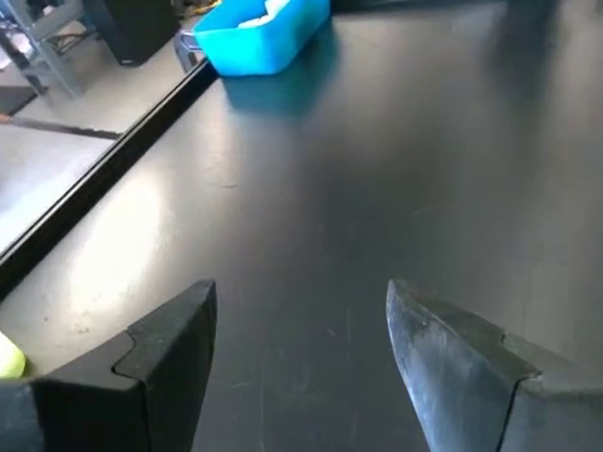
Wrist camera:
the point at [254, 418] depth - 9.2 inches.
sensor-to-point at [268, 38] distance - 18.6 inches.
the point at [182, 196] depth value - 15.5 inches.
